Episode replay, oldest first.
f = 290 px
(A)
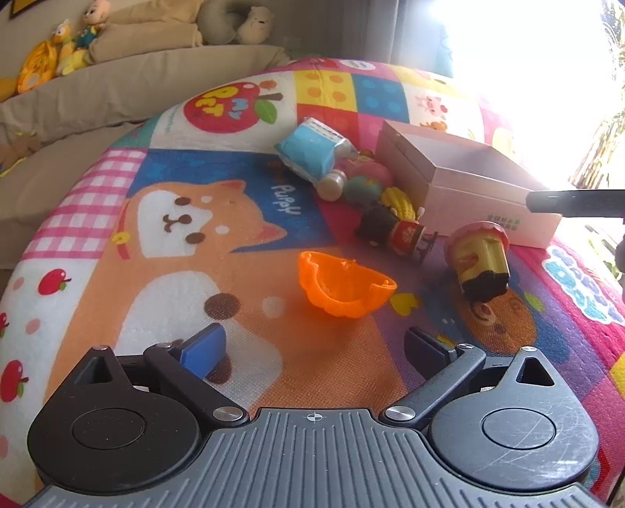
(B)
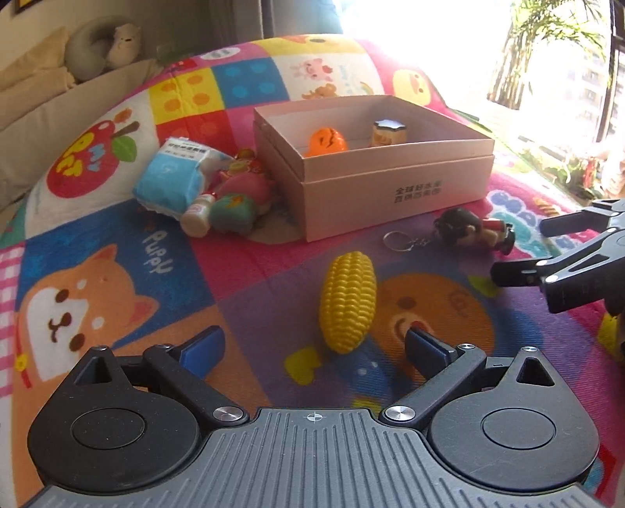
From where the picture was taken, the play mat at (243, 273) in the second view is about 0.21 m away.
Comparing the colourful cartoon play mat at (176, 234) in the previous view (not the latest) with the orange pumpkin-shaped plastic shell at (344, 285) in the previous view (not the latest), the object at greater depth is the colourful cartoon play mat.
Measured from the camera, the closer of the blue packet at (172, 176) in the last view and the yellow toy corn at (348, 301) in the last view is the yellow toy corn.
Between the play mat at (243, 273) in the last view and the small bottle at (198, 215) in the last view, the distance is 0.07 m.
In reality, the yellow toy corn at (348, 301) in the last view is 0.03 m wide.
